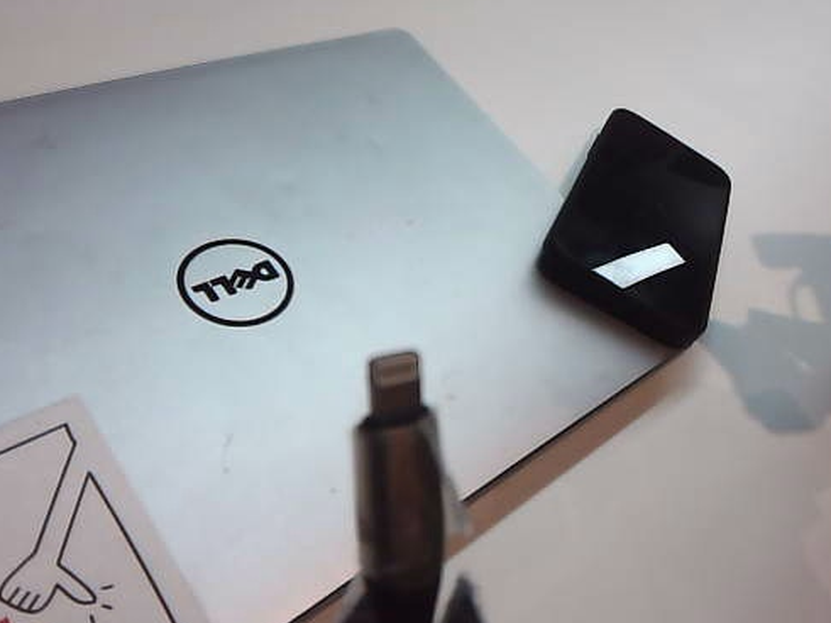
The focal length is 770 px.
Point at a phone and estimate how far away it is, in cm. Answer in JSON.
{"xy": [633, 242], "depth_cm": 35.5}
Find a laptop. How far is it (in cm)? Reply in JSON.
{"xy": [190, 248], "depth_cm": 28.5}
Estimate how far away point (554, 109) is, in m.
0.45
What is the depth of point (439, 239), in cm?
32.8
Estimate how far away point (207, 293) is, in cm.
27.5
